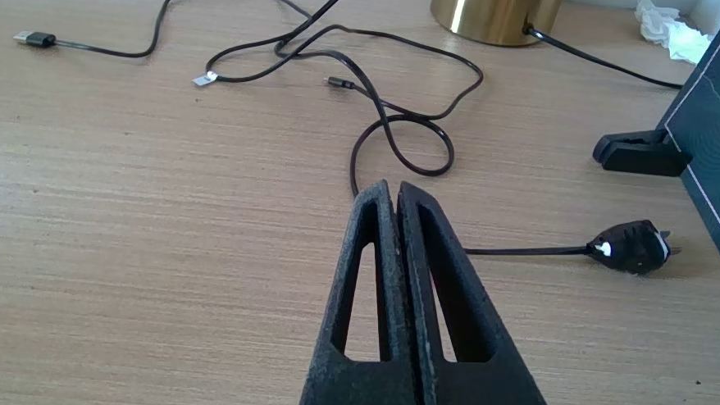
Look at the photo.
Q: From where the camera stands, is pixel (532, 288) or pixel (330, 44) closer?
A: Pixel (532, 288).
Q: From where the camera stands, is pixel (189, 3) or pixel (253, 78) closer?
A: Pixel (253, 78).
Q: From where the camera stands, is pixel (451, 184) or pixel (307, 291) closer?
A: Pixel (307, 291).
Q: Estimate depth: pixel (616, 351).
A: Around 278 millimeters.
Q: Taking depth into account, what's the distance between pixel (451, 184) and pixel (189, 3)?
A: Around 305 millimeters.
